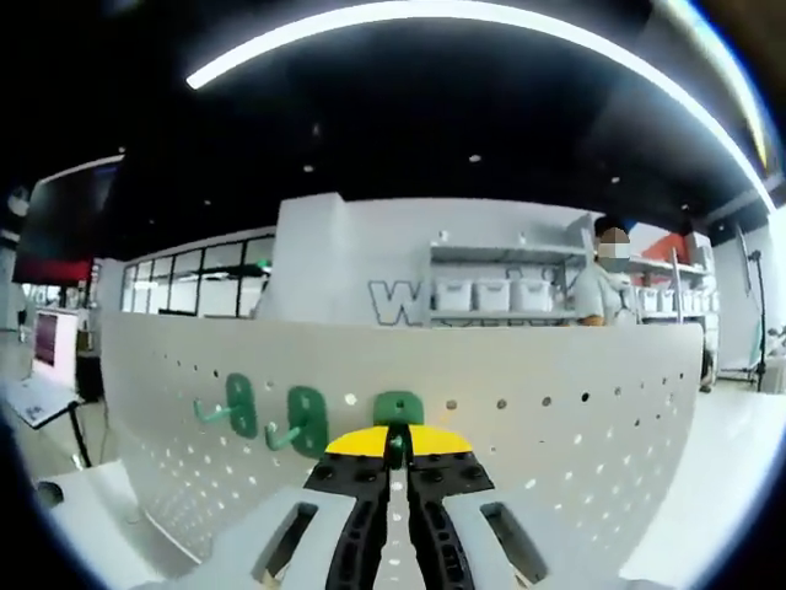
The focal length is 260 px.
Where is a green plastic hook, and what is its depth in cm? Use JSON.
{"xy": [397, 412], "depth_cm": 12.3}
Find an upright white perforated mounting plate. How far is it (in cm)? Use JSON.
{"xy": [553, 455], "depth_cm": 10.9}
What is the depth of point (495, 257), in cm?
231.3
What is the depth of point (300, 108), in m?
1.503
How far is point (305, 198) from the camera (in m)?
2.643
